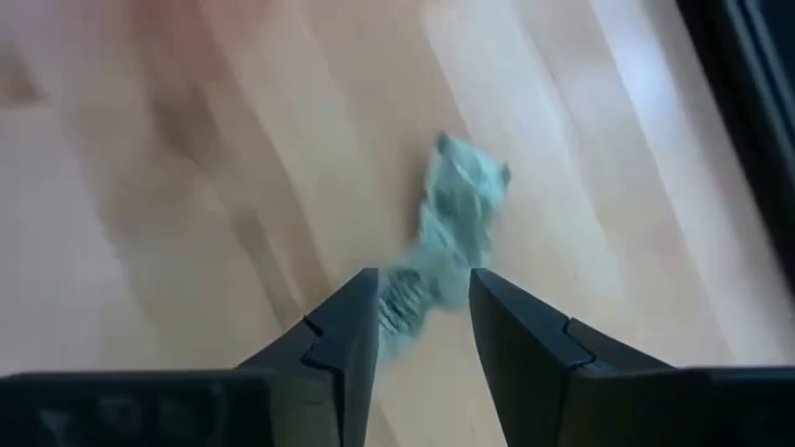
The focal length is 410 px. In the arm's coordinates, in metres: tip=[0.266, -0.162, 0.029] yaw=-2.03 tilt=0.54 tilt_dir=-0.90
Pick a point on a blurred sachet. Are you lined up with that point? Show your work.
Blurred sachet: pixel (447, 236)
Spot straight below the gripper: (401, 285)
Error right in the image ~ 0.017 m
Error up in the image ~ 0.017 m
Image right, in the arm's axes = (cos(yaw), sin(yaw)) = (cos(-2.03), sin(-2.03)) = (-0.443, -0.896)
Image up, in the arm's axes = (-sin(yaw), cos(yaw)) = (0.896, -0.443)
Move = error right * image right + error up * image up = 0.017 * (-0.443, -0.896) + 0.017 * (0.896, -0.443) = (0.008, -0.023) m
Goal = tip + move = (0.266, -0.162) + (0.008, -0.023) = (0.274, -0.185) m
Length of the move = sqrt(0.008**2 + (-0.023)**2) = 0.024 m
Lined up (within 0.02 m)? 0.024 >= 0.02, so no
